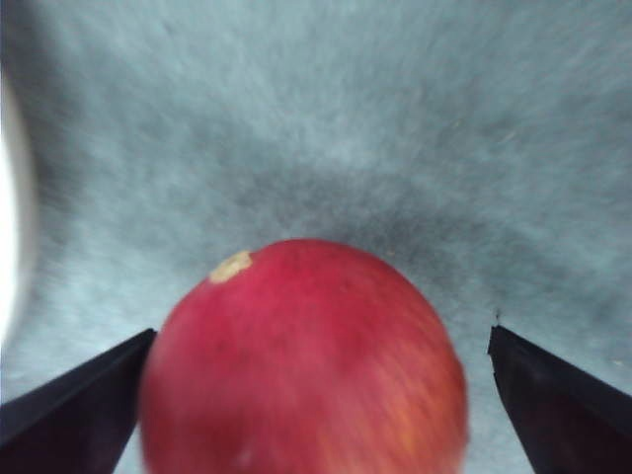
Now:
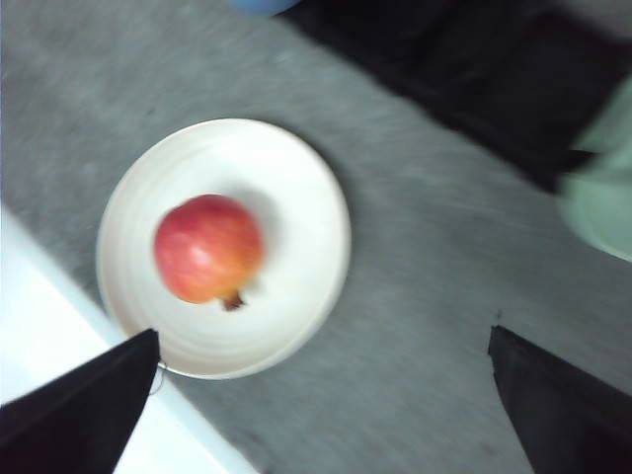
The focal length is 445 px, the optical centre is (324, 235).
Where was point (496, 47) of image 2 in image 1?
out of view
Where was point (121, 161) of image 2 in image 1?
out of view
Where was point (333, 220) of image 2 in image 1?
out of view
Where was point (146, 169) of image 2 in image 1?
out of view
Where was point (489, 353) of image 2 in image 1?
on the gripper
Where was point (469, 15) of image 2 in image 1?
out of view
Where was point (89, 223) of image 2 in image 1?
out of view
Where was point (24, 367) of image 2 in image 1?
out of view
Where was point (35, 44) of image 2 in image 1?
out of view
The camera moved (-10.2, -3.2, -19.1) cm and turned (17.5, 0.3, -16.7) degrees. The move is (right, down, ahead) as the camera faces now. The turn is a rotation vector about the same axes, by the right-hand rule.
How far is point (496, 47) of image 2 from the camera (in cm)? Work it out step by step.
Same point in image 1: out of view, so can't triangulate
Estimated depth ≈ 33.3 cm
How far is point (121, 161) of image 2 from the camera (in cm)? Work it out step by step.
Same point in image 1: out of view, so can't triangulate
Estimated depth ≈ 39.5 cm
